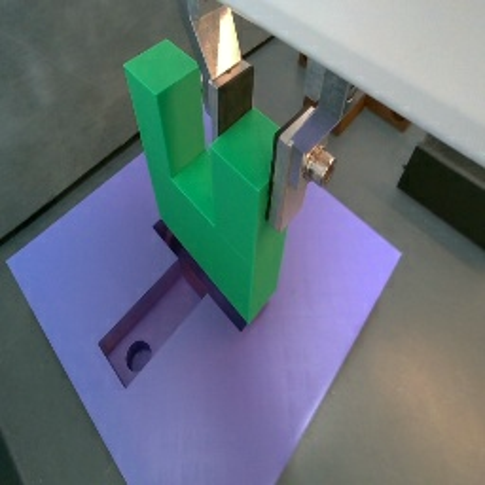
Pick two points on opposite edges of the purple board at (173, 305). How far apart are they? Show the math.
True size: about 24.0 cm
Endpoints: (45, 233), (325, 392)
Size in pixels = sqrt((325 - 45)^2 + (392 - 233)^2) = 322 px
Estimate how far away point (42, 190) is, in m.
0.32
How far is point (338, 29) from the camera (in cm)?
6.9
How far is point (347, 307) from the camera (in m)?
0.22
